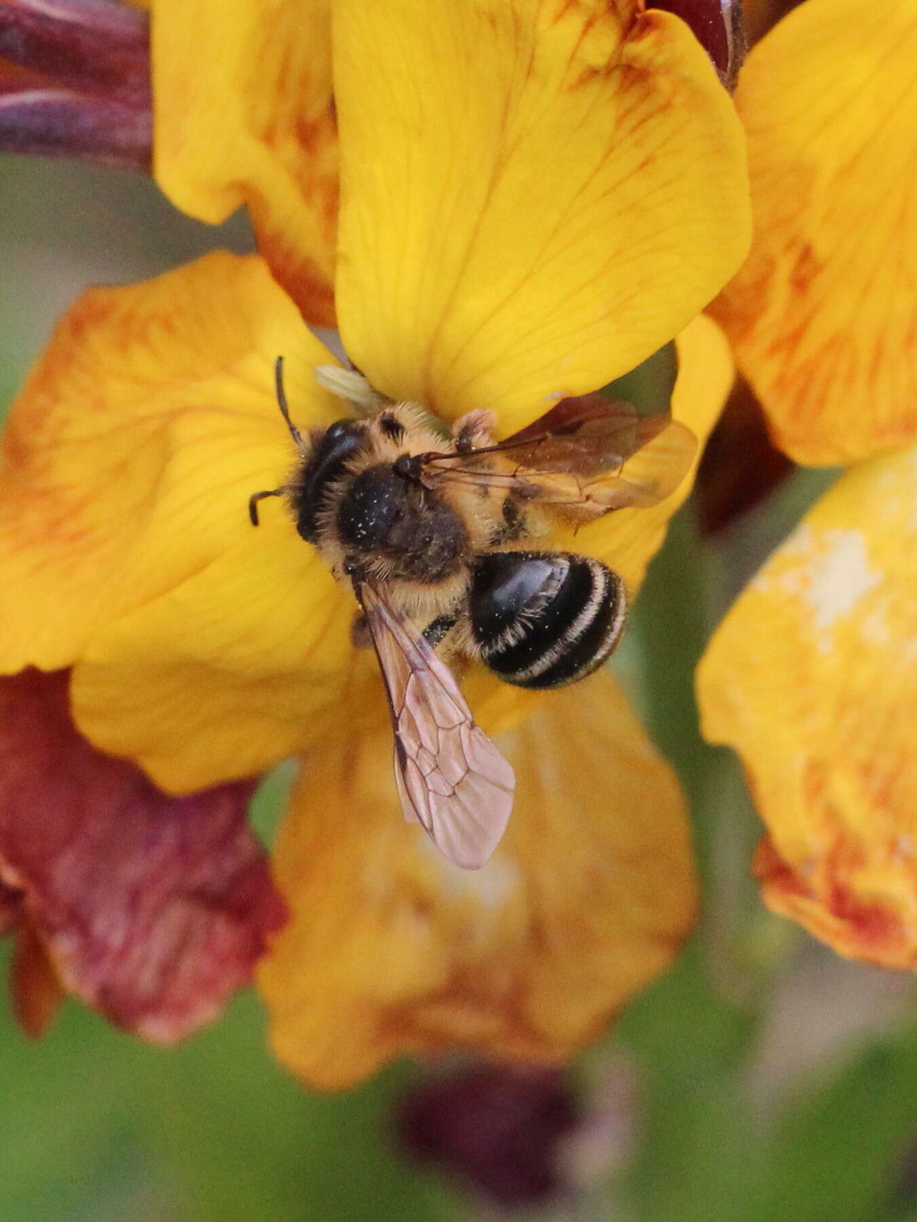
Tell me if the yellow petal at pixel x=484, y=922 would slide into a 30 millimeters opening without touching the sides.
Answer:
yes
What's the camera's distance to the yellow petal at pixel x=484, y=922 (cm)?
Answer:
Its depth is about 7.9 centimeters.
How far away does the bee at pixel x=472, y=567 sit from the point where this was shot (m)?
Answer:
Looks like 0.067 meters.
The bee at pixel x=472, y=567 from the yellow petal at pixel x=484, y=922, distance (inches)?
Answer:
Somewhere around 0.6 inches.
